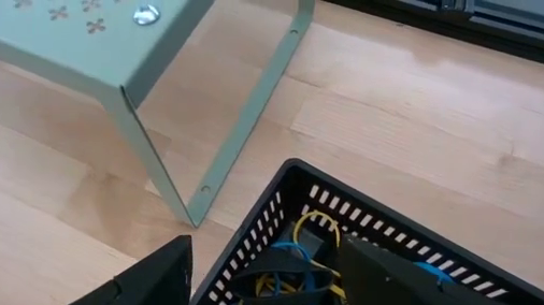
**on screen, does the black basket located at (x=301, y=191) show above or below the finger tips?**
The black basket located at (x=301, y=191) appears above the finger tips in the picture.

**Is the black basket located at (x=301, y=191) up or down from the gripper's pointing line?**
The gripper should go down.

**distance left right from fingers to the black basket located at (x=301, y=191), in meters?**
About 0.029 m to the right, I think.

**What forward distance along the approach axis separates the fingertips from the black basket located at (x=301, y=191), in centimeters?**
Approx. 10.7 cm.

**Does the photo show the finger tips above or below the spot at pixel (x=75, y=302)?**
In the photo, the finger tips are above the spot at pixel (x=75, y=302).

